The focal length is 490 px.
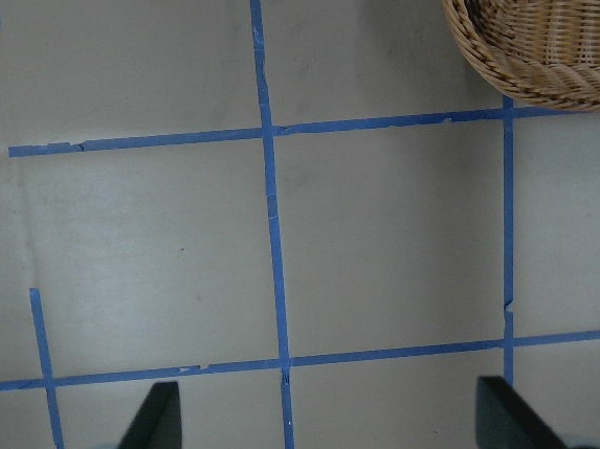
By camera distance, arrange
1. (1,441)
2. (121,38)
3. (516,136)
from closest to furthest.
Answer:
(121,38), (516,136), (1,441)

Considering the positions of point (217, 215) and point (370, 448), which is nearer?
point (217, 215)

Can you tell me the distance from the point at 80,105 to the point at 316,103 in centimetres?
22.5

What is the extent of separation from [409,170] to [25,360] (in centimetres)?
43.8

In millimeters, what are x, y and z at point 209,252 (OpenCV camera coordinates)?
(-91, 28, 488)

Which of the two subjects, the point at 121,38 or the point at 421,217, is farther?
the point at 421,217

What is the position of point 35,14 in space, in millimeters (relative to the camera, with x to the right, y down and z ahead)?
(-245, -195, 439)

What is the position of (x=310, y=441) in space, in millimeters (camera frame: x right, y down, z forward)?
(11, 234, 531)

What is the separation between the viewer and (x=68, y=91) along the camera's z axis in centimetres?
45.3

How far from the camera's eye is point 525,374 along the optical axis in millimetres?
530

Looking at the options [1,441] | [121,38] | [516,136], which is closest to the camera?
[121,38]

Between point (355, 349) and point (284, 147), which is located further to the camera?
point (355, 349)

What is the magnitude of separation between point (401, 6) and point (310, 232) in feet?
0.760

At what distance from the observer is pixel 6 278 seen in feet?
1.584

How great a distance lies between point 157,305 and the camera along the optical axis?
1.625ft

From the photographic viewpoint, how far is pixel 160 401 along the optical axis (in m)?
0.132

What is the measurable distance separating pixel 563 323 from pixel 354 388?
0.232 m

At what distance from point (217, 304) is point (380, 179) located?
20.8 centimetres

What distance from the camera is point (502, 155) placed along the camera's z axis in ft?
1.593

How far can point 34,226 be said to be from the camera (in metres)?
0.475

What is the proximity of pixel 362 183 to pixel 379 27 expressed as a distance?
0.486 ft

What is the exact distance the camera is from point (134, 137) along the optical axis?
0.464m

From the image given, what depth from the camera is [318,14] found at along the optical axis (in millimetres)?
452
